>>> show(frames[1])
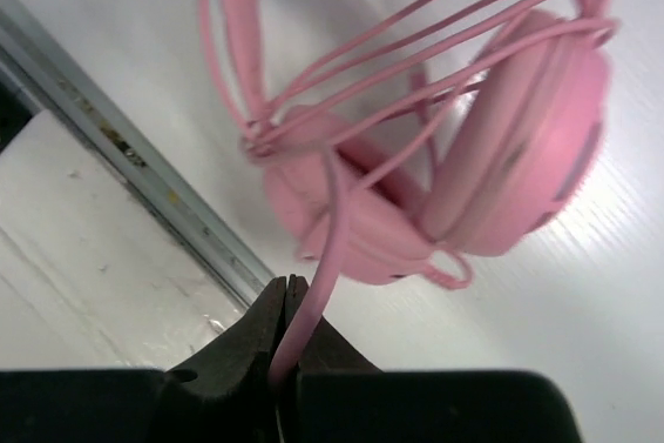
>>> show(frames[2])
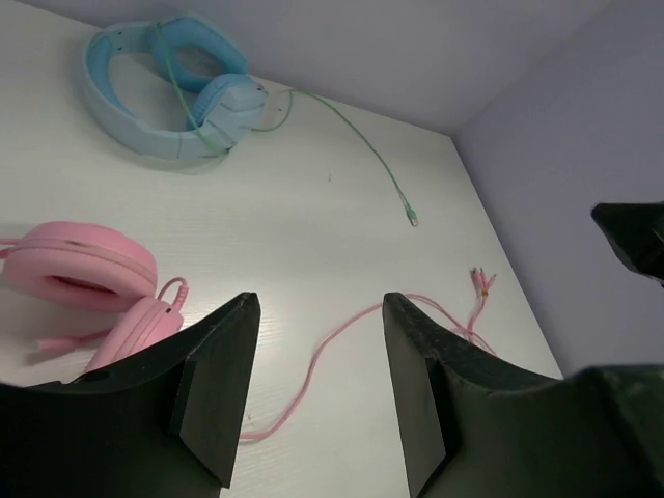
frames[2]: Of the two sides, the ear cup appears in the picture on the left.
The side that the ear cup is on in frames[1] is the right.
